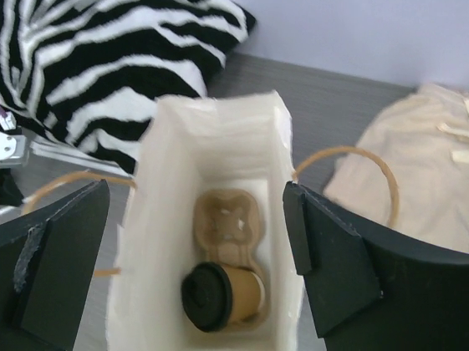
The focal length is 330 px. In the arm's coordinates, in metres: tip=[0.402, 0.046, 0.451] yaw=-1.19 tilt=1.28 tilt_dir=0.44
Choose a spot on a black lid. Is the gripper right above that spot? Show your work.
Black lid: pixel (206, 288)
Spot straight below the gripper: (247, 259)
Error right in the image: about -0.052 m
Error up in the image: about -0.043 m
Image right, in the arm's axes = (cos(yaw), sin(yaw)) = (cos(-1.19), sin(-1.19)) = (0.372, -0.928)
Image up, in the arm's axes = (-sin(yaw), cos(yaw)) = (0.928, 0.372)
Move = error right * image right + error up * image up = -0.052 * (0.372, -0.928) + (-0.043) * (0.928, 0.372) = (-0.059, 0.032) m
Goal = tip + move = (0.402, 0.046) + (-0.059, 0.032) = (0.343, 0.078) m
Length of the move = sqrt((-0.059)^2 + 0.032^2) = 0.067 m
Lined up (within 0.02 m)? 0.067 >= 0.02, so no
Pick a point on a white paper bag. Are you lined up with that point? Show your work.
White paper bag: pixel (202, 144)
Spot straight below the gripper: (247, 259)
Error right in the image: about -0.041 m
Error up in the image: about 0.127 m
Image right, in the arm's axes = (cos(yaw), sin(yaw)) = (cos(-1.19), sin(-1.19)) = (0.372, -0.928)
Image up, in the arm's axes = (-sin(yaw), cos(yaw)) = (0.928, 0.372)
Move = error right * image right + error up * image up = -0.041 * (0.372, -0.928) + 0.127 * (0.928, 0.372) = (0.103, 0.085) m
Goal = tip + move = (0.402, 0.046) + (0.103, 0.085) = (0.505, 0.131) m
Length of the move = sqrt(0.103^2 + 0.085^2) = 0.134 m
Lined up (within 0.02 m)? 0.134 >= 0.02, so no
